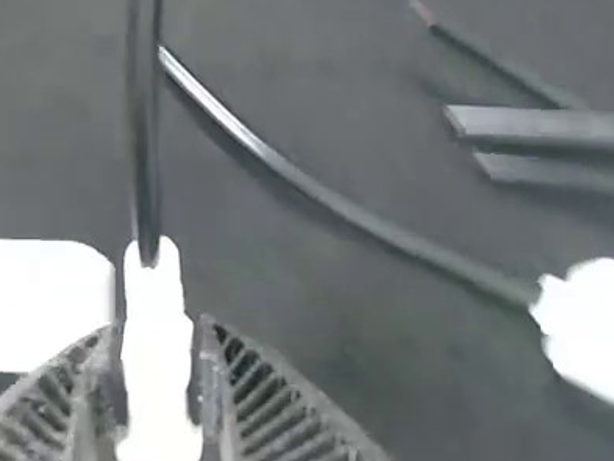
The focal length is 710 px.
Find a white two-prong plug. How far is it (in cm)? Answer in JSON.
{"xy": [157, 410], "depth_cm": 12.5}
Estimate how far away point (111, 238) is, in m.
0.193
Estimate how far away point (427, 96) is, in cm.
19.6
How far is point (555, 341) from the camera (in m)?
0.190
